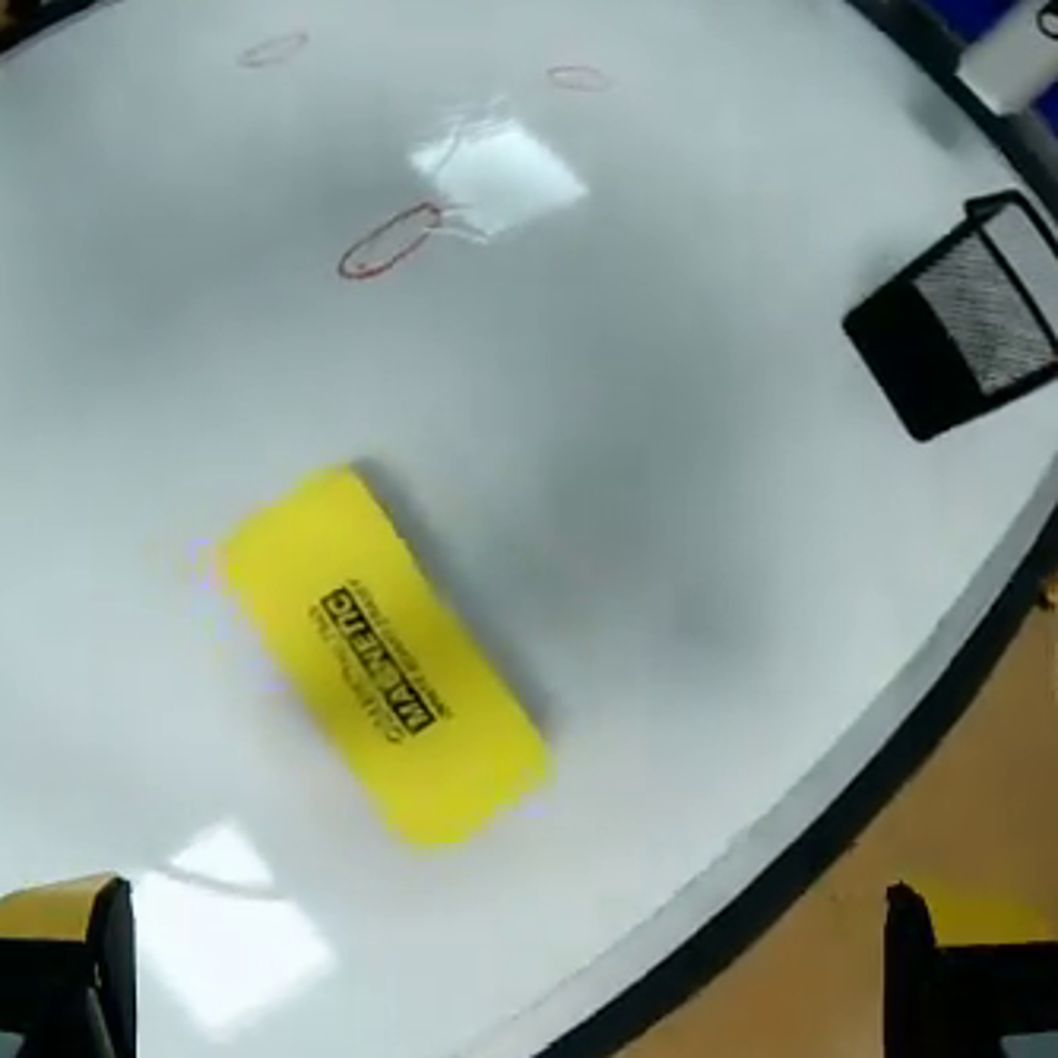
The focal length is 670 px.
Is the yellow eraser at <378, 654> small enough across to fit a 3 centimeters opening?
Answer:
no
Tell me the distance from the camera to the yellow eraser at <378, 654>. Answer in centimetres.
Answer:
18.2 centimeters
Roughly how long would you say the yellow eraser at <378, 654> is? Answer in centimetres.
Answer:
10.8 centimeters
